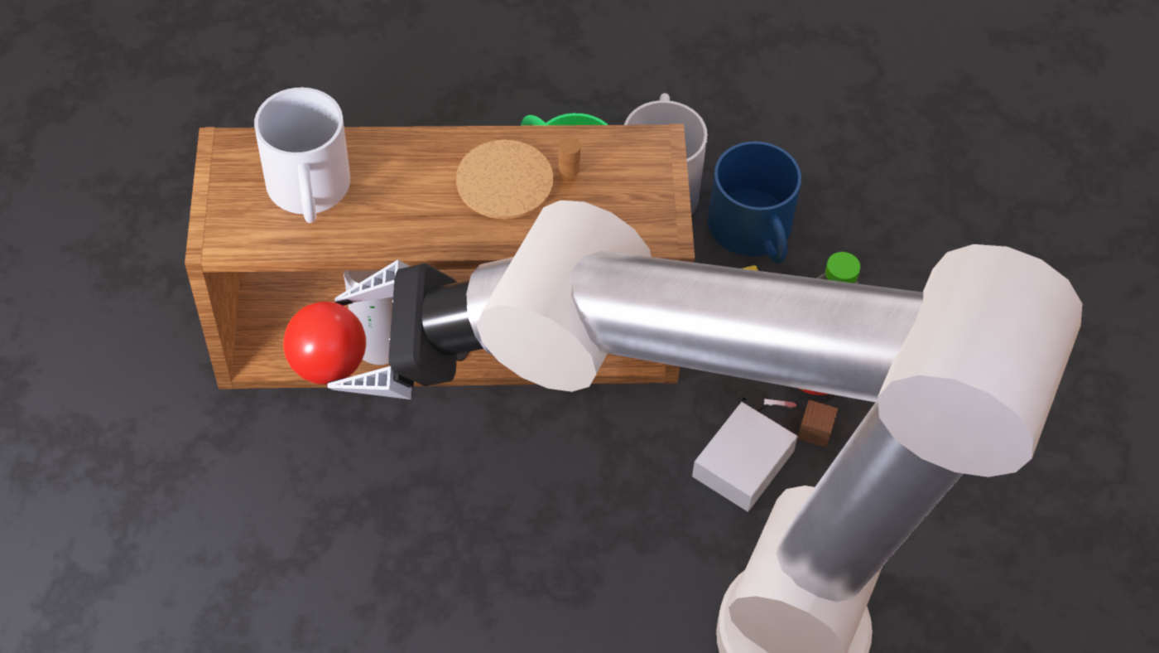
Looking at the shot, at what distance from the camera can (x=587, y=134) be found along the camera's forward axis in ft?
5.533

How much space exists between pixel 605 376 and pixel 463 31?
19.32 inches

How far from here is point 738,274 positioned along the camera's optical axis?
4.306 ft

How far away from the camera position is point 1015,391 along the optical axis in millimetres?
1130

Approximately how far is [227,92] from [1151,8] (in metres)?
1.063

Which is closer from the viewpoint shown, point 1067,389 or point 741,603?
point 741,603

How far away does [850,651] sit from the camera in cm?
159.9

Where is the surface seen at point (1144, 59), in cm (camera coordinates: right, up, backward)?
(64.2, 30.3, -204.4)

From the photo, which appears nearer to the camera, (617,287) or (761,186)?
(617,287)

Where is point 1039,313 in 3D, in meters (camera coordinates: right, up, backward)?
(0.297, 0.008, -1.161)

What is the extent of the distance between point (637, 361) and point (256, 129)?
1.481 ft

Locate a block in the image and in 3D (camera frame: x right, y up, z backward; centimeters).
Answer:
[817,423], at (22.9, -9.4, -173.3)

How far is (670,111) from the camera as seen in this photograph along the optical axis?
1.863m

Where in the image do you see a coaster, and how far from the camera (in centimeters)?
[504, 179], 165.0 centimeters

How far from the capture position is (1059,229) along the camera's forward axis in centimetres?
190.7

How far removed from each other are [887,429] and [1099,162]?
82.8cm

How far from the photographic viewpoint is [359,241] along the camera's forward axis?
1612mm

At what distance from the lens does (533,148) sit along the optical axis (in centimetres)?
167.0

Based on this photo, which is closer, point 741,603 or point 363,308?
point 741,603
